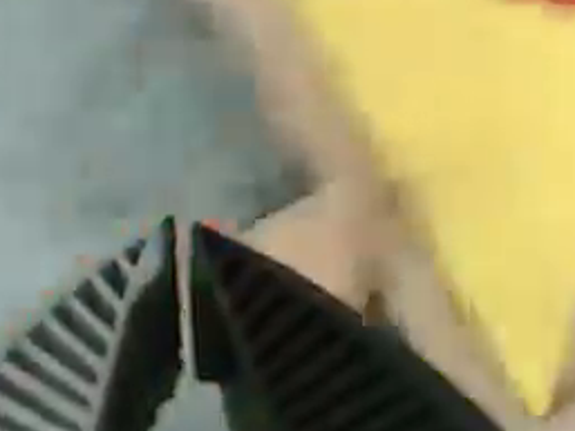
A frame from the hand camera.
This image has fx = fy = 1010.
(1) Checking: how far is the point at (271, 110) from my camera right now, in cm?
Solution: around 17.8cm
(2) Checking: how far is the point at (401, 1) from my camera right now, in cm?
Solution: around 16.7cm
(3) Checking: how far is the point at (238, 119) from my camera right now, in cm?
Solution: around 17.8cm
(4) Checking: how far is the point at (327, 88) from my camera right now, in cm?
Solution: around 16.9cm
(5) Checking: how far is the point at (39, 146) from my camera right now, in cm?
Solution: around 18.0cm
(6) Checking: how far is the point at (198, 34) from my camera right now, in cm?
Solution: around 17.8cm
